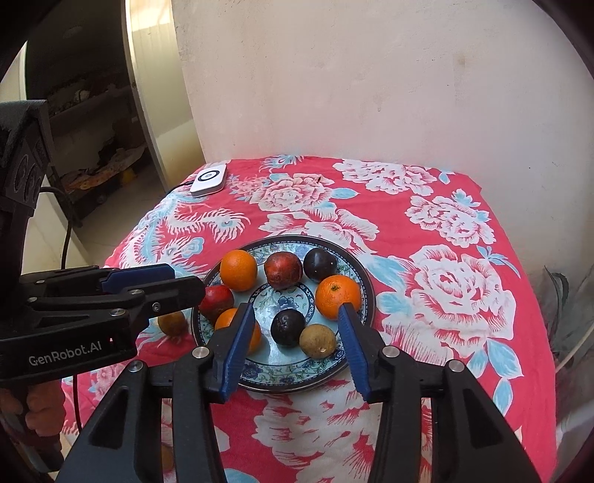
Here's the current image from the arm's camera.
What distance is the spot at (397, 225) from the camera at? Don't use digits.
Two hundred forty-nine millimetres.

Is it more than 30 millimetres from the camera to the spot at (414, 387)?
Yes.

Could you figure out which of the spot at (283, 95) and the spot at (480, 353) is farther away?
The spot at (283, 95).

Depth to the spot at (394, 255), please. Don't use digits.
Two hundred sixteen millimetres.

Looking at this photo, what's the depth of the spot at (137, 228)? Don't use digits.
Three hundred fifteen millimetres.

